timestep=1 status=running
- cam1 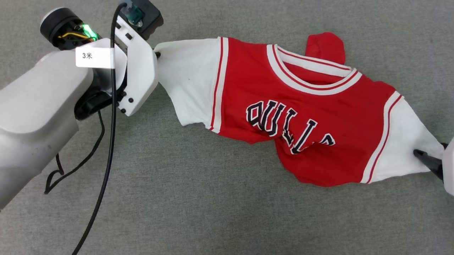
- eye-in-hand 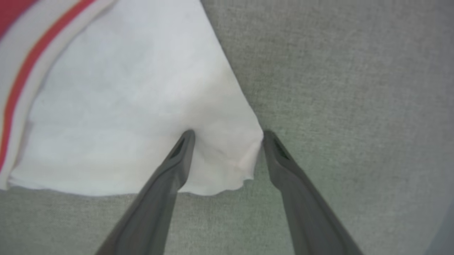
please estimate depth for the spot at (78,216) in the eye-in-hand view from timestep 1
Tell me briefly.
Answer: 10.4 cm, roughly.
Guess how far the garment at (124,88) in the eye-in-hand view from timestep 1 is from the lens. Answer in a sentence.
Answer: Its depth is about 8.7 cm.
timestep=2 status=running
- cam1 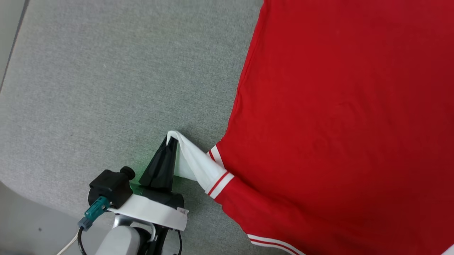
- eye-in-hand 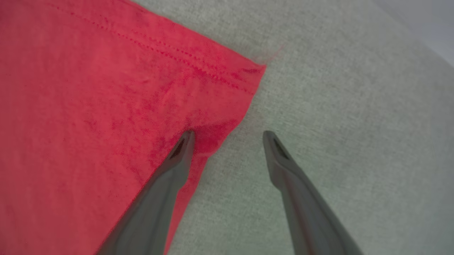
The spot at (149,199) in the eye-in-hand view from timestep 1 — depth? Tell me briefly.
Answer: Somewhere near 6.3 cm.
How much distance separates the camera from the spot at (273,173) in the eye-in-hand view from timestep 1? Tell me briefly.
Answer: About 8.9 cm from the camera.
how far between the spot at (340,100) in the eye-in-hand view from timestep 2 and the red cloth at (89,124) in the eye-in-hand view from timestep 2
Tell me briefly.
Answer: 15.5 cm or so.
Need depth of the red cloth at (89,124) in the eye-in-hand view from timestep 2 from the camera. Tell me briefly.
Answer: Around 9.4 cm.
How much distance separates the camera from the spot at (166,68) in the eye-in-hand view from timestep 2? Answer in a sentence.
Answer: The depth is 9.4 cm.
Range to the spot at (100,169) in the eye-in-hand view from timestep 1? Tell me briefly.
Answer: Close to 9.7 cm.
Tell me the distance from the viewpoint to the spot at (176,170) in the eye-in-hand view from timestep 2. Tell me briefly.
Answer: Around 7.4 cm.
